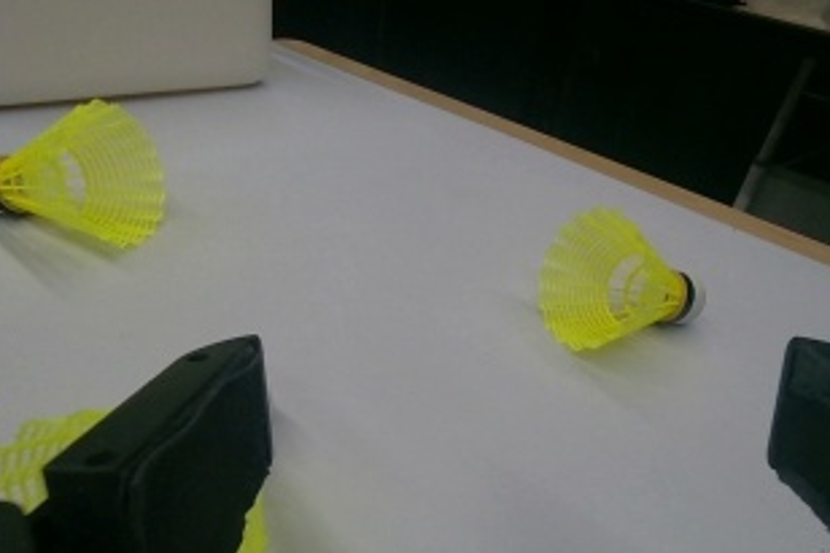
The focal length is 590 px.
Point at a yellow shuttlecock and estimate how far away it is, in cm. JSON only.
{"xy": [82, 176], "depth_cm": 27.4}
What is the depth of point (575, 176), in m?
0.450
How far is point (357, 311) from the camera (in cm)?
26.4
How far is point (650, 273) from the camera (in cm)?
27.1
